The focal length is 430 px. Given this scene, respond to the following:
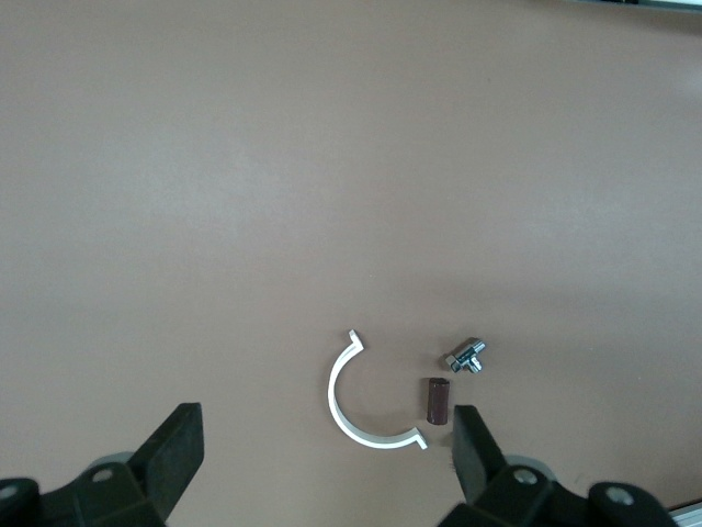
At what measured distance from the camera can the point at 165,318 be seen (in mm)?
612

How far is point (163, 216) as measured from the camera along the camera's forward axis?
60.1cm

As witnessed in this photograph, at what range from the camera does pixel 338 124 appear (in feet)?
1.95

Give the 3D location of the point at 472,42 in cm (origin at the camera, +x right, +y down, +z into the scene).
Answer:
(16.3, -31.3, 58.5)

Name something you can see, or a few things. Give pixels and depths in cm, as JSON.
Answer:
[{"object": "white clamp", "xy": [331, 397], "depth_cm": 60.6}]

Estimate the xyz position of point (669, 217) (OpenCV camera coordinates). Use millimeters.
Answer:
(455, -73, 607)

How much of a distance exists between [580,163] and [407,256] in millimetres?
279

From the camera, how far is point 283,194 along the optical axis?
0.60 metres

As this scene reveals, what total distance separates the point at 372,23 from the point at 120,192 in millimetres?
425

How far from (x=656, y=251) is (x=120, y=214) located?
77.3 centimetres

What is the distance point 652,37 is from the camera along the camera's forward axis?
586 millimetres

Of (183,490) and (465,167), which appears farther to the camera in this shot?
(465,167)

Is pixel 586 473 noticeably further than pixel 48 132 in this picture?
Yes

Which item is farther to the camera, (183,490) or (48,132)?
(48,132)

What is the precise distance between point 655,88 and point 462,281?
38.2 cm

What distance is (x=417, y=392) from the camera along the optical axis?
2.044 ft

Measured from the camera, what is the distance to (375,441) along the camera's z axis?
61.3cm

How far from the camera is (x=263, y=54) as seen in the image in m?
0.58
